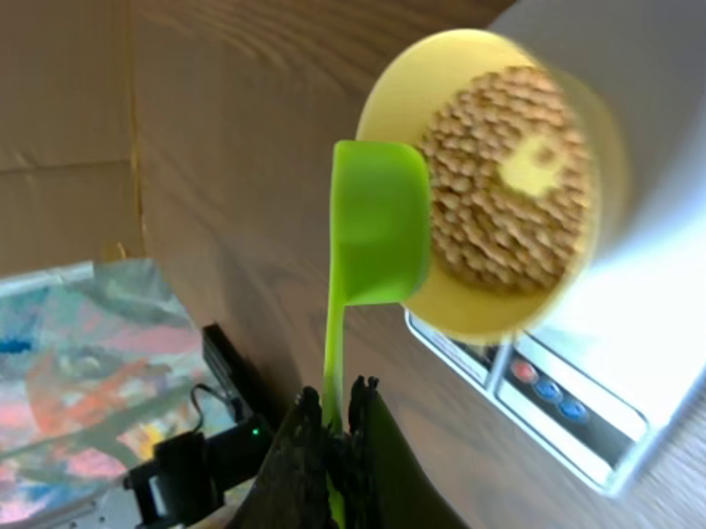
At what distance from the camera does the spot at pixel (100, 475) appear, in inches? Depth: 46.6 inches.
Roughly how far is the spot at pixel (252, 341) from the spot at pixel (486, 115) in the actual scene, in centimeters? It comes to 45.5 centimeters.
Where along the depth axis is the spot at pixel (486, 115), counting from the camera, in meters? It's 0.206 meters away.
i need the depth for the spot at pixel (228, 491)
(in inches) Maybe 21.9 inches.
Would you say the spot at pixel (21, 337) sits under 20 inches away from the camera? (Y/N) N
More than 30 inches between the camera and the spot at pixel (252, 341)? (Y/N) N
